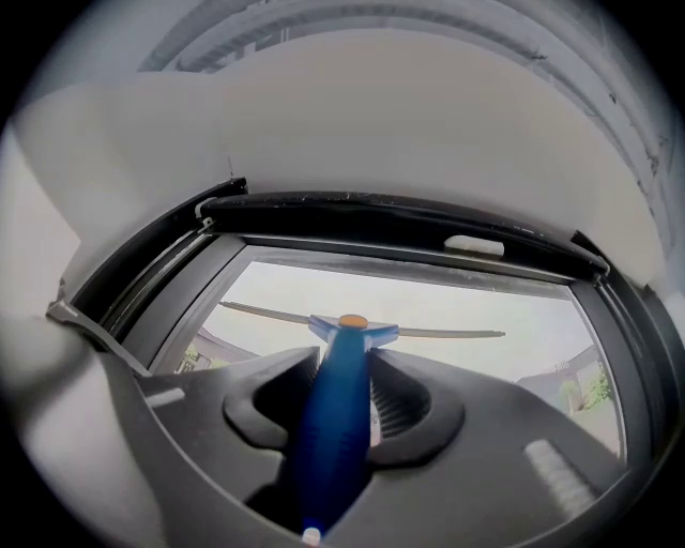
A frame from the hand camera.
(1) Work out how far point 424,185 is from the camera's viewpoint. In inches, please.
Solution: About 9.8 inches
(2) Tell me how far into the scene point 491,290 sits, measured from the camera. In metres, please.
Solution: About 0.207 metres
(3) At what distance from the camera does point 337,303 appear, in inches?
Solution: About 7.9 inches
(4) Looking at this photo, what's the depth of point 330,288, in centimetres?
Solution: About 21.2 centimetres
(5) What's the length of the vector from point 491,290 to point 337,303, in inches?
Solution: About 9.6 inches
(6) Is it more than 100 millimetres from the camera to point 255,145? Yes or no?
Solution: Yes
